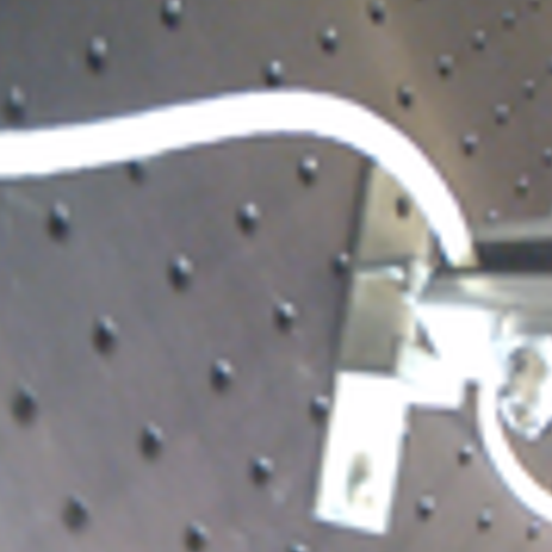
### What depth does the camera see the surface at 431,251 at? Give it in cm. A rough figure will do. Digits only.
23

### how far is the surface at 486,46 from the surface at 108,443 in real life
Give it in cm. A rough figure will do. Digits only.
19

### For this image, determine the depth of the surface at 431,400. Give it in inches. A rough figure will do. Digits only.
7

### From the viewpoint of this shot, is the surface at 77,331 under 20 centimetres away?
yes

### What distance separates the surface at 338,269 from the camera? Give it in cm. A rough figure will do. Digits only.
21

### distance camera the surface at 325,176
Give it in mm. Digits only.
207

